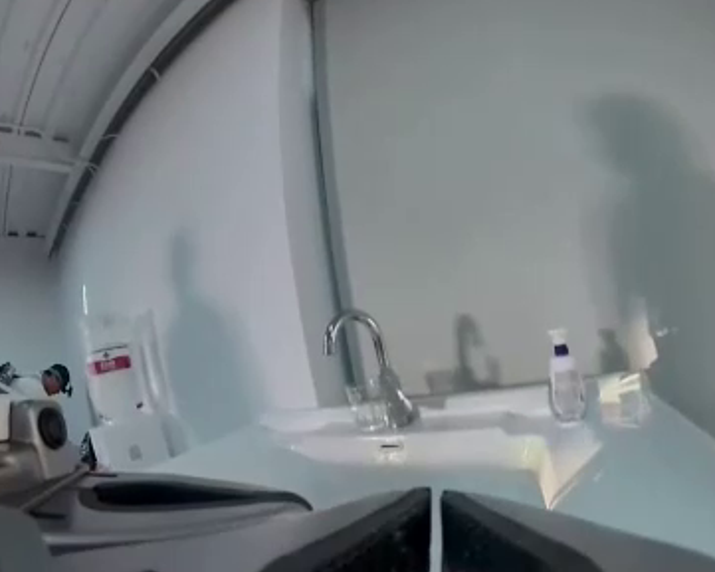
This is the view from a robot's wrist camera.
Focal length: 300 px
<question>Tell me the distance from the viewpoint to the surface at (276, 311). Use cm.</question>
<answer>82.9</answer>
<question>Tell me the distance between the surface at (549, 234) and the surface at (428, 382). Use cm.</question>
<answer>48.2</answer>
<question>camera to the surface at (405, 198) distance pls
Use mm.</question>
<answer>810</answer>
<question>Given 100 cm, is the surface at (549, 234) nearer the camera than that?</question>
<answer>Yes.</answer>
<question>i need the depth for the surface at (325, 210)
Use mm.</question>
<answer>952</answer>
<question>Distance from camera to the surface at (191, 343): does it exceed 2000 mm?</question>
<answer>No.</answer>
